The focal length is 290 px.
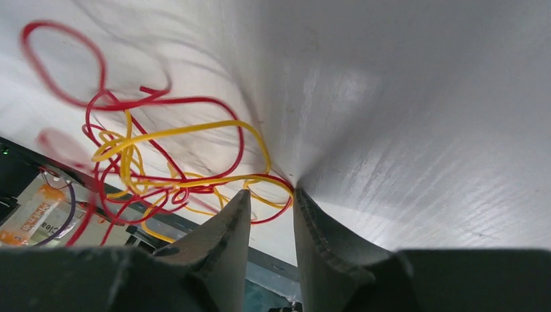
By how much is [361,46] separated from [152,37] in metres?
0.068

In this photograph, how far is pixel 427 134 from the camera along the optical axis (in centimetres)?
8.2

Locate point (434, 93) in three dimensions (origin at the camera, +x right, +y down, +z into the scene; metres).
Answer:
(0.039, -0.015, 0.070)

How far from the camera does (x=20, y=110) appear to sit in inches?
9.44

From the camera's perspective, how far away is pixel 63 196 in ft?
2.868

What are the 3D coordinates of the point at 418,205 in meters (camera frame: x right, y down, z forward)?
(0.057, 0.020, 0.115)

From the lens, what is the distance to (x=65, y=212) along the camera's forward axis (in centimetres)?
88.9

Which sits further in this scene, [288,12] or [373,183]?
[373,183]

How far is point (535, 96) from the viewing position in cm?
6.1

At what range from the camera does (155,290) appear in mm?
37

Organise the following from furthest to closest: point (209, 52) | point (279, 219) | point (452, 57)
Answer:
point (279, 219), point (209, 52), point (452, 57)

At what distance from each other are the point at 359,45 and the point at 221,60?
4.4 centimetres

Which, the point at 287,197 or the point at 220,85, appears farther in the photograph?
the point at 287,197

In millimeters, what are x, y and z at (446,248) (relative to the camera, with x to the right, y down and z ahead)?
(82, 44, 136)

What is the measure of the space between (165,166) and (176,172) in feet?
0.046

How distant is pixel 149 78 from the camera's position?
4.58 inches

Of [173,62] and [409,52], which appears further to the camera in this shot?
[173,62]

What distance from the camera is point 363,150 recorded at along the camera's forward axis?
0.328ft

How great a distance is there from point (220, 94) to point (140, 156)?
0.125 m

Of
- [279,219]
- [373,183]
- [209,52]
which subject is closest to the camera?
[209,52]

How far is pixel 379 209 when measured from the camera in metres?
0.131

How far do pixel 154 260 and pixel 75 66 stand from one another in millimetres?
136

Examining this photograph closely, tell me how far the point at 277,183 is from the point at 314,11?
94 mm
